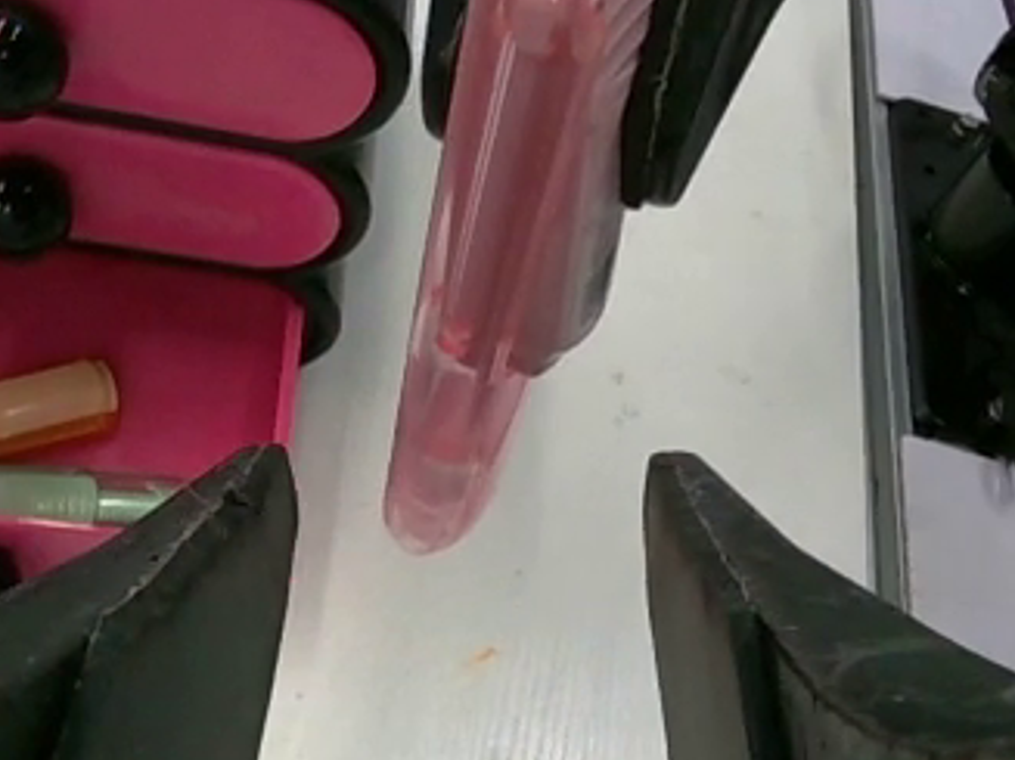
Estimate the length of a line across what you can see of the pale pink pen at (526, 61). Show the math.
Physical span: about 1.4 cm
Edge pixels: (462, 50), (631, 79)
Span in pixels = sqrt((631 - 462)^2 + (79 - 50)^2) = 171 px
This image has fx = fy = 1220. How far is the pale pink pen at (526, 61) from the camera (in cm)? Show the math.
Distance from the camera = focal length * physical span / span in pixels = 1220 * 1.4 / 171 = 10.0 cm
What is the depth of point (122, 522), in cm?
37.3
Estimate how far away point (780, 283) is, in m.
0.533
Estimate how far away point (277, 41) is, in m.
0.303
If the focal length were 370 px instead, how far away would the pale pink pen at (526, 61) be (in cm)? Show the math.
Distance from the camera = focal length * physical span / span in pixels = 370 * 1.4 / 171 = 3.0 cm
